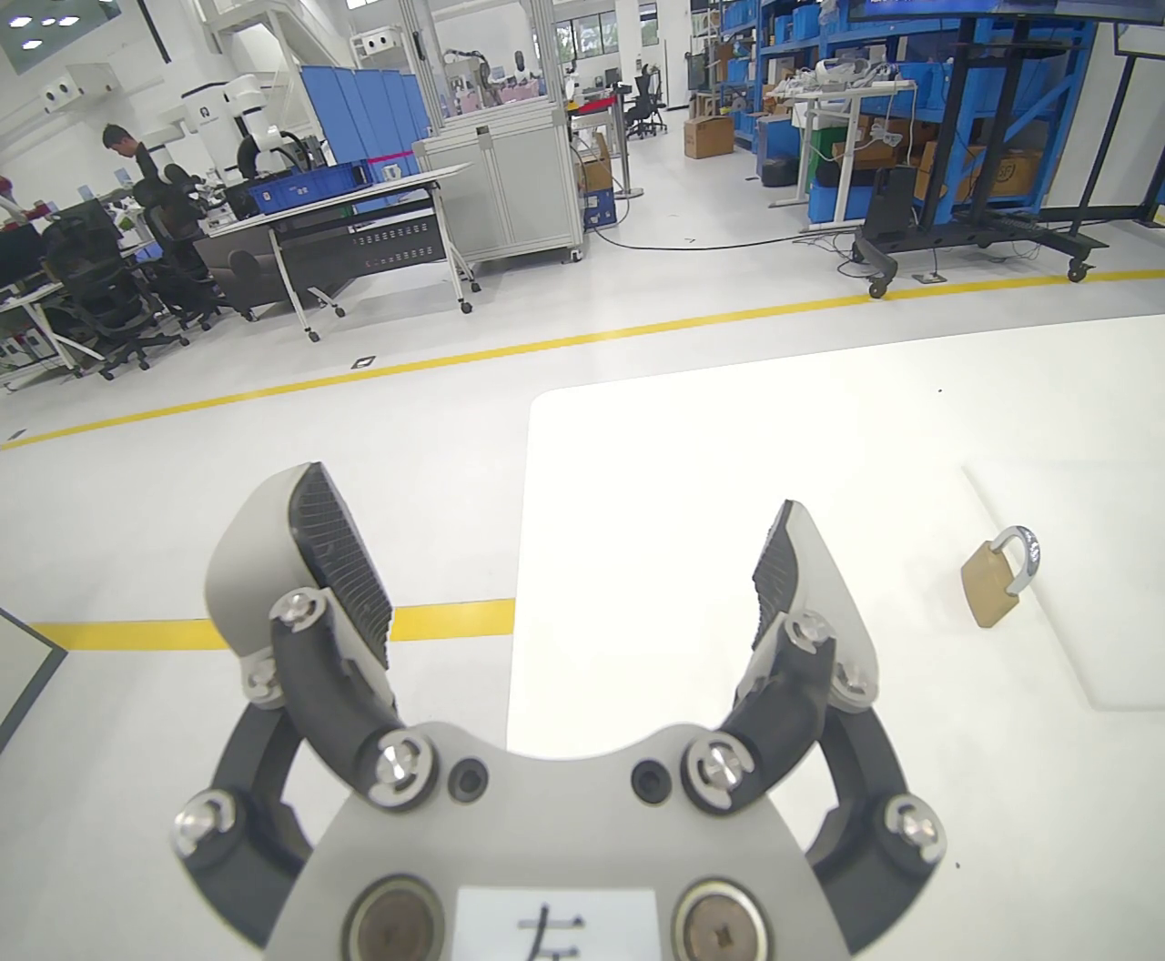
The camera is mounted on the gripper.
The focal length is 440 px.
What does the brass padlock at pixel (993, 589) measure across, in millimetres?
34
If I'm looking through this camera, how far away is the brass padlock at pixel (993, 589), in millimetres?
249
